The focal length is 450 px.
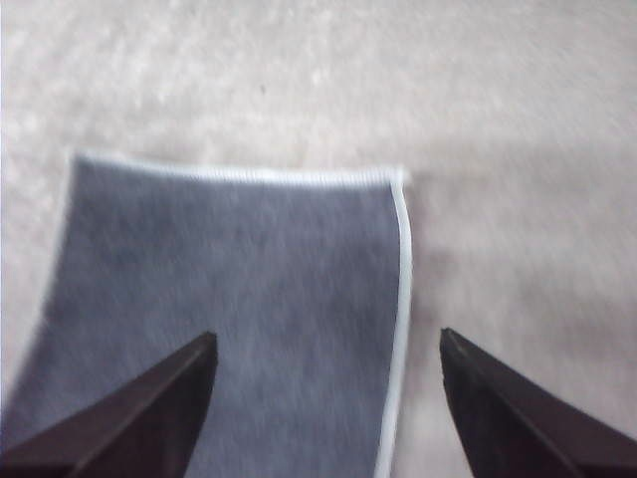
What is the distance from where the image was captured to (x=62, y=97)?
379 mm

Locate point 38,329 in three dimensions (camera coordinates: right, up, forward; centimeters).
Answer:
(-18.7, -5.9, 29.4)

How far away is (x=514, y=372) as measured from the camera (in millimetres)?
99

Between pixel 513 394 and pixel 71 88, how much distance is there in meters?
0.415

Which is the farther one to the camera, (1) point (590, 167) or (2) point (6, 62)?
(2) point (6, 62)

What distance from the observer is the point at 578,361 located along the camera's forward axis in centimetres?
18.7

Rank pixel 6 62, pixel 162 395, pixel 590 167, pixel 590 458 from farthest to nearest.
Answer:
pixel 6 62
pixel 590 167
pixel 162 395
pixel 590 458

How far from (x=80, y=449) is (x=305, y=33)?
0.976ft

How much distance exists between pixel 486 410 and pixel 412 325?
0.121 metres

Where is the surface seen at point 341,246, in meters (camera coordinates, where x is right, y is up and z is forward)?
(0.008, -0.005, 0.243)

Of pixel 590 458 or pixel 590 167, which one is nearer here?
pixel 590 458

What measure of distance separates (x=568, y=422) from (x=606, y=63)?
0.721 ft

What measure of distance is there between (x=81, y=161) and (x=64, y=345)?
13.9 centimetres

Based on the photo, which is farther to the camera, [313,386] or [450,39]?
[450,39]

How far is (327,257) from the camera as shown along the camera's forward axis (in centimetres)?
24.3

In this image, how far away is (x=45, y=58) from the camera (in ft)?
1.348

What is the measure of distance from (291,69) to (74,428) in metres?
0.270

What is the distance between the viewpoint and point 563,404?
3.33 inches

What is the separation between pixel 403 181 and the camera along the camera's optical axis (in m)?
0.245

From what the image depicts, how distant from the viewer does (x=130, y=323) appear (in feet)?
0.887

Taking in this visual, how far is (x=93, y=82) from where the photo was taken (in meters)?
0.373

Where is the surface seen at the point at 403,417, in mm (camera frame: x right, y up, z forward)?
(34, -80, 202)

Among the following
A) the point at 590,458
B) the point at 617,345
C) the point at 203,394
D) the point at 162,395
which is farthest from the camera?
the point at 617,345
